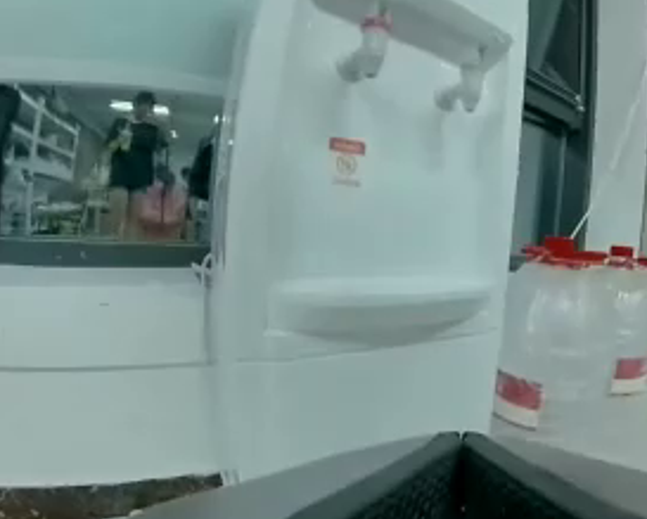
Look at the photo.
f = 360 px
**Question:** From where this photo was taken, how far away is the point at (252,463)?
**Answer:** roughly 29.7 centimetres

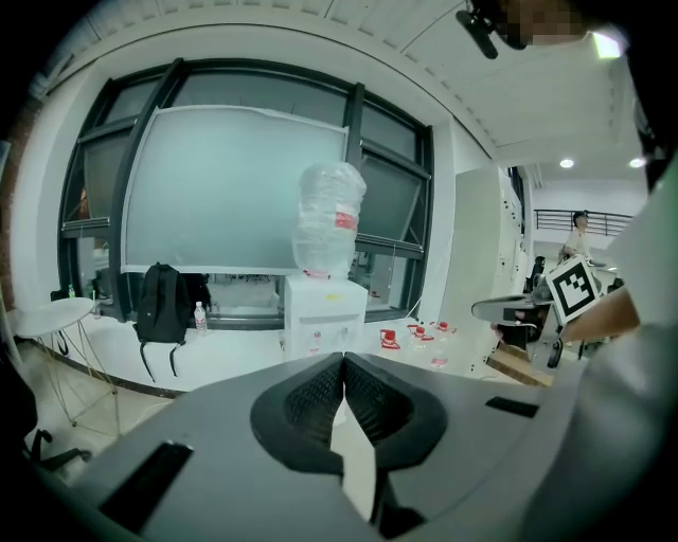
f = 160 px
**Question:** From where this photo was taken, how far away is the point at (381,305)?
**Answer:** roughly 161.5 centimetres

